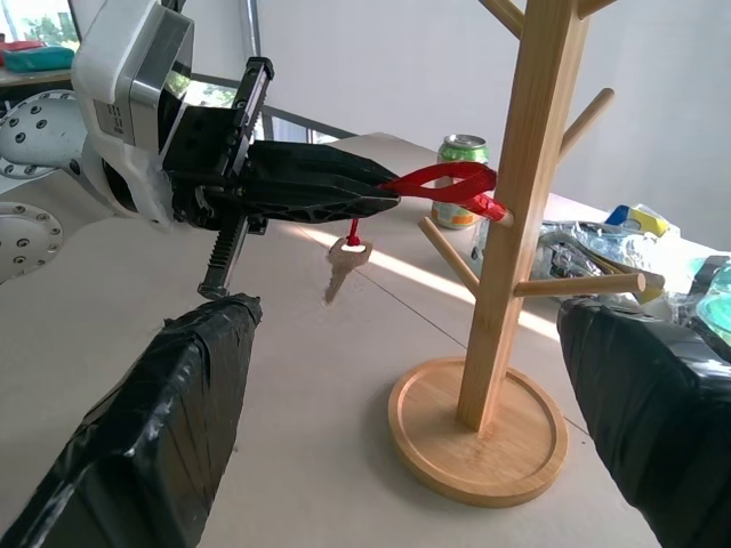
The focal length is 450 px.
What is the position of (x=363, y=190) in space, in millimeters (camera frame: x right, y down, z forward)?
(2, -37, 196)

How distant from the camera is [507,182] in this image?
0.668 ft

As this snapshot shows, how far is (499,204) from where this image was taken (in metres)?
0.201

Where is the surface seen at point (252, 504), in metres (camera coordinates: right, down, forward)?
(-0.064, 0.138, 0.270)

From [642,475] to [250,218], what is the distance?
0.618 ft

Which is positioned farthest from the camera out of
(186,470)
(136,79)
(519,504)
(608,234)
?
(608,234)

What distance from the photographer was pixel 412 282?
0.477 m

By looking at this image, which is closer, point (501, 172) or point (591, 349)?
point (591, 349)

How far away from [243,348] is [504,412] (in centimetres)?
26.2

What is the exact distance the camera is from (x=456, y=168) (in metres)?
0.194

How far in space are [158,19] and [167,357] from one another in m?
0.137

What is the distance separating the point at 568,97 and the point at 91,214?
0.786 feet

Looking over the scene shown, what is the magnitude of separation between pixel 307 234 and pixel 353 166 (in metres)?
0.363

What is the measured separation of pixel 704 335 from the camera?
1.261ft

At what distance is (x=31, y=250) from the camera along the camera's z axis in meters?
0.231

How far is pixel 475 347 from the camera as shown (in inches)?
10.22

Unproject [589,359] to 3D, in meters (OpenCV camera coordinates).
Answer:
(0.045, 0.016, 0.086)

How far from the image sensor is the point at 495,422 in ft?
0.992

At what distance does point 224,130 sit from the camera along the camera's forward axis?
196mm

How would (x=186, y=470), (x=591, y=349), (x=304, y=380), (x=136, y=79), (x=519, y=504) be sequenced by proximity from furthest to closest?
1. (x=304, y=380)
2. (x=519, y=504)
3. (x=136, y=79)
4. (x=591, y=349)
5. (x=186, y=470)

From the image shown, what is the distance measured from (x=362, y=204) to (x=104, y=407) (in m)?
0.151

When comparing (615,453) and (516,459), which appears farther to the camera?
(516,459)
